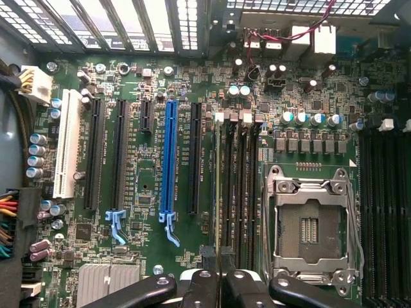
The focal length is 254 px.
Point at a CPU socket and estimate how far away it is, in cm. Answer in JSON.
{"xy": [312, 224], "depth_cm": 20.7}
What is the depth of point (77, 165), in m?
0.21
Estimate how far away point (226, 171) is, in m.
0.21
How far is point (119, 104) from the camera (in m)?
0.21
